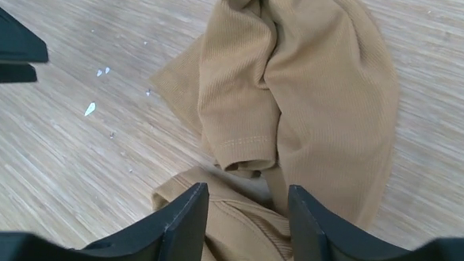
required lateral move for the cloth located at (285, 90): right
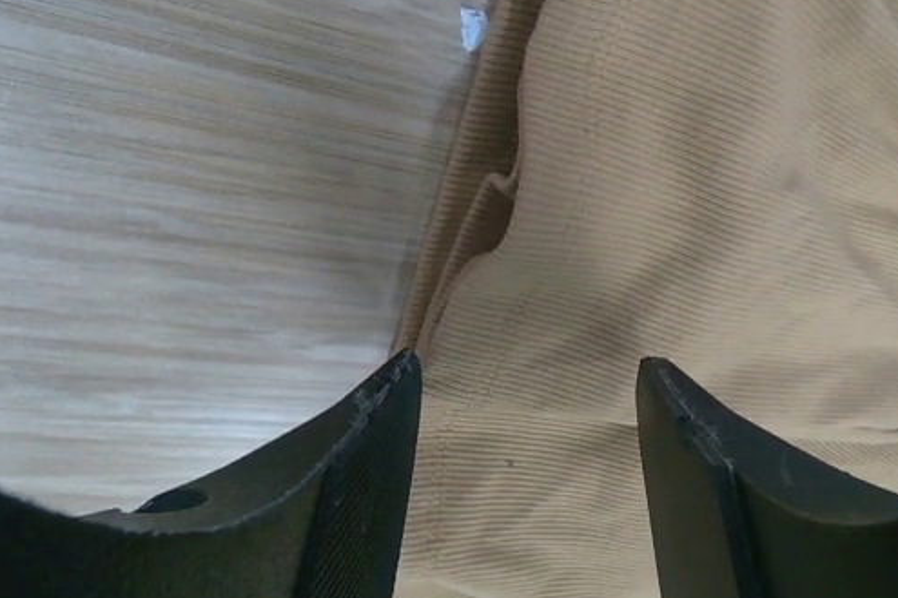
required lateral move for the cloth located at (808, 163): right
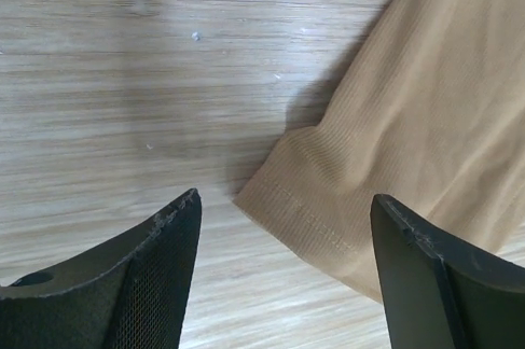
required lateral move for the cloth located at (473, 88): right
